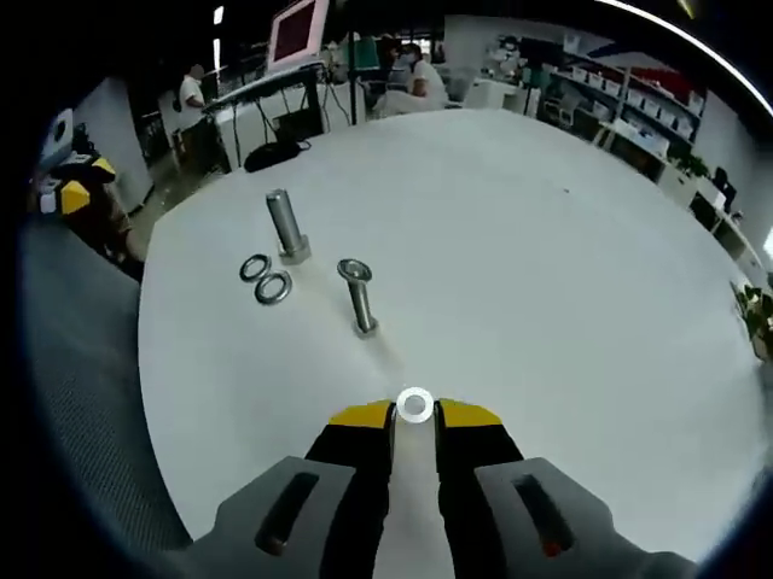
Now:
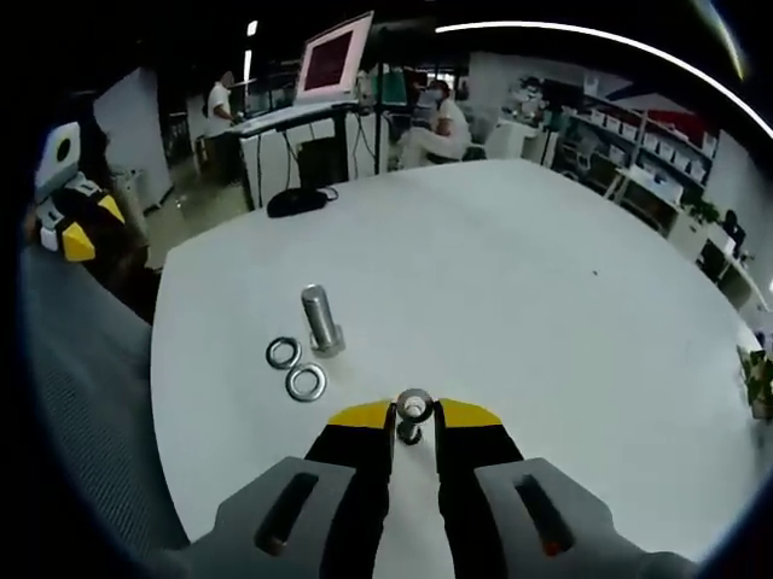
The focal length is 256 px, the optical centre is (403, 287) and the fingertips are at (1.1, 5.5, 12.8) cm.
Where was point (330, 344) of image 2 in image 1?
[295, 248]
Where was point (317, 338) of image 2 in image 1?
[284, 245]
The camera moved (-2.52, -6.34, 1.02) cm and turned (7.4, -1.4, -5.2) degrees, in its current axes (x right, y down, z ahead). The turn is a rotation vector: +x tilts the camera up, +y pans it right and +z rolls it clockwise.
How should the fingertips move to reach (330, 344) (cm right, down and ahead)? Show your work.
In image 1: (295, 248)
Lens distortion: too large to triangulate
Estimated depth ≈ 21.0 cm
Right of the camera ≈ -6.3 cm
Down from the camera ≈ 4.9 cm
Offset = (right, down, depth) - fingertips = (-6.3, 4.9, 21.0) - (1.1, 5.5, 12.8) = (-7.4, -0.6, 8.2) cm
Between the fingers? no
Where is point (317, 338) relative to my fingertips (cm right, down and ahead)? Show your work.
In image 1: (284, 245)
Lens distortion: too large to triangulate
Estimated depth ≈ 20.6 cm
Right of the camera ≈ -7.4 cm
Down from the camera ≈ 4.3 cm
Offset = (right, down, depth) - fingertips = (-7.4, 4.3, 20.6) - (1.1, 5.5, 12.8) = (-8.5, -1.2, 7.8) cm
Between the fingers? no
